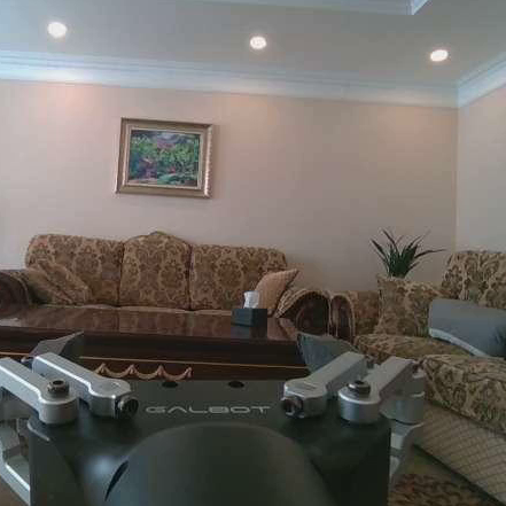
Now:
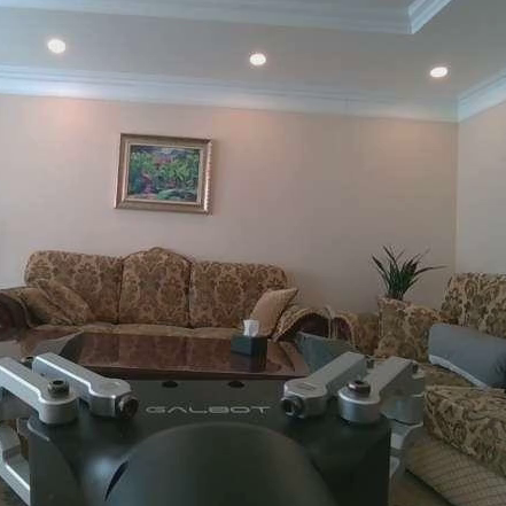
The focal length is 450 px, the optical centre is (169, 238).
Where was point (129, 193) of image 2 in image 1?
[129, 177]
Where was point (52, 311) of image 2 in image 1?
[52, 291]
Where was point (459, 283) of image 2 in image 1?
[459, 261]
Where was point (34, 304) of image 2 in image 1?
[35, 284]
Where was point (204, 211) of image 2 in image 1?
[205, 196]
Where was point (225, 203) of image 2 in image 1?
[225, 188]
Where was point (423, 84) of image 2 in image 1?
[424, 68]
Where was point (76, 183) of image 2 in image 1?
[77, 167]
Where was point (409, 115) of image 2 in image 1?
[409, 100]
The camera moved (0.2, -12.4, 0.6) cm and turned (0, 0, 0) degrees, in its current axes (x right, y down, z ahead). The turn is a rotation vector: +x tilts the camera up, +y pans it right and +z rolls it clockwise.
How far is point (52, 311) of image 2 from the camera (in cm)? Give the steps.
In image 1: (52, 291)
Lens distortion: small
Corrected for the turn = (52, 291) rotated by (0, 0, 0) degrees = (52, 291)
Disparity in y = 291 − 311 = -20 px
Pixels from centre = 291 − 238 = 53 px
Depth = (focal length × move down − pixels from centre × move ahead) / disparity = (450 × (-12.4) − 53 × 0.6) / (-20) = (-5580 − 31.8) / (-20) = -5611.8 / (-20) = 280.6 cm
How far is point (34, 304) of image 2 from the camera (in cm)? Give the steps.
In image 1: (35, 284)
Lens distortion: small
Corrected for the turn = (35, 284) rotated by (0, 0, 0) degrees = (35, 284)
Disparity in y = 284 − 304 = -20 px
Pixels from centre = 284 − 238 = 46 px
Depth = (focal length × move down − pixels from centre × move ahead) / disparity = (450 × (-12.4) − 46 × 0.6) / (-20) = (-5580 − 27.6) / (-20) = -5607.6 / (-20) = 280.4 cm
